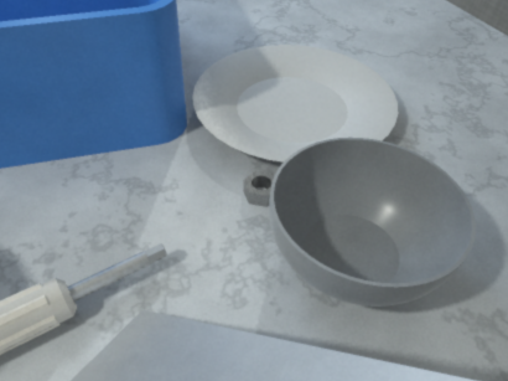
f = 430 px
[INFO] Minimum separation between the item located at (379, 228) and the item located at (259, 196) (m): 0.016
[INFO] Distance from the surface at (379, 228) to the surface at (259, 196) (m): 0.070
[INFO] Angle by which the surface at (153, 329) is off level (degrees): 43
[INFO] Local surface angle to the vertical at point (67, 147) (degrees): 0
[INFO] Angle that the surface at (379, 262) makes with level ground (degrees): 0
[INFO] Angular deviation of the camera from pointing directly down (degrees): 44
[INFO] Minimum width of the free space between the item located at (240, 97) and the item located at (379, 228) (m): 0.017
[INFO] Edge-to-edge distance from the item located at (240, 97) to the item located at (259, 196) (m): 0.008
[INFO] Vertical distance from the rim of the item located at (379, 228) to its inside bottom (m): 0.040
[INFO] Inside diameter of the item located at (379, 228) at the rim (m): 0.090
